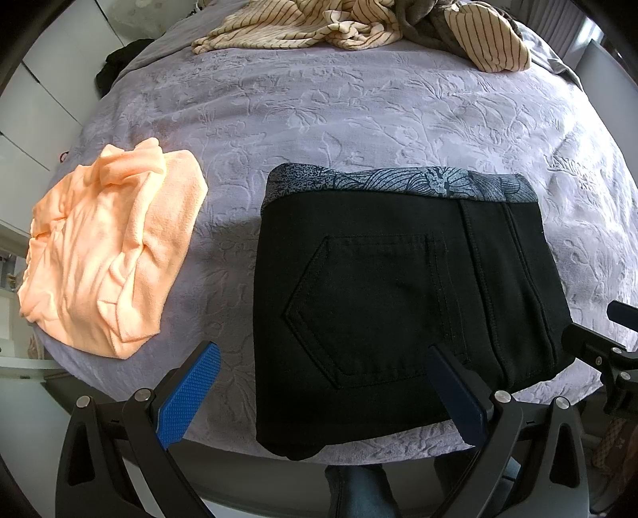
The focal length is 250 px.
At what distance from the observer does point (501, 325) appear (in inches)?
5.86

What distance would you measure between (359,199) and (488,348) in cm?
14.7

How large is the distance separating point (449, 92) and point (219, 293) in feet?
1.407

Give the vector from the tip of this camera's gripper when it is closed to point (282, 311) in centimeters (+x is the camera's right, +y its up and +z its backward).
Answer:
(-2.3, 1.2, -1.6)

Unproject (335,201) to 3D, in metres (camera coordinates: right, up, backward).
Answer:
(0.011, 0.050, -0.166)

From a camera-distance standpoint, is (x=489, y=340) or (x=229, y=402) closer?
(x=489, y=340)

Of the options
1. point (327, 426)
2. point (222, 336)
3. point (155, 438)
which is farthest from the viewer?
point (222, 336)

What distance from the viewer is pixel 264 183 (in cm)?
24.5

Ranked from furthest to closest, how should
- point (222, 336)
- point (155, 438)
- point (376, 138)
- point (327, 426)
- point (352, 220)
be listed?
1. point (376, 138)
2. point (222, 336)
3. point (352, 220)
4. point (327, 426)
5. point (155, 438)

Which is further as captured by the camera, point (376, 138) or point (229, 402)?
point (376, 138)

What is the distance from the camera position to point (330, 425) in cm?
13.5

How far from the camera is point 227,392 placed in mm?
196

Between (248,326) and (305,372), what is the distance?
89 mm

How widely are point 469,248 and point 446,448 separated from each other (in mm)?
193

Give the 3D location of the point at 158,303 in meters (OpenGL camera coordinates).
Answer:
(-0.162, -0.029, -0.206)

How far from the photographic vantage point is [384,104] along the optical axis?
0.269 meters

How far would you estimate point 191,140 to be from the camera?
0.277m

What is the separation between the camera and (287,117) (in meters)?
0.270

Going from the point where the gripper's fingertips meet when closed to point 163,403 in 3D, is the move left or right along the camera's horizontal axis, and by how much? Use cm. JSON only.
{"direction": "left", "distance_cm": 5.1}

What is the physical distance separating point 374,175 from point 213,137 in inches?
9.52

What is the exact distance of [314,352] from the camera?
142mm

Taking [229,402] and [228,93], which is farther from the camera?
[228,93]

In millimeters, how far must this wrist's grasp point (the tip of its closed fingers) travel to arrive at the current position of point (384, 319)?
47

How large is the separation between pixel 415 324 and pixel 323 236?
0.085 meters

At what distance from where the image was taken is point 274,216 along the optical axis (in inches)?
6.49

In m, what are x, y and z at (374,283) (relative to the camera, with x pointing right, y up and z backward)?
(0.035, -0.006, -0.158)

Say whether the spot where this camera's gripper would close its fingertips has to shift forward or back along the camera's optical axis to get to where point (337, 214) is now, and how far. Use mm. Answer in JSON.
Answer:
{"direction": "forward", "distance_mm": 34}
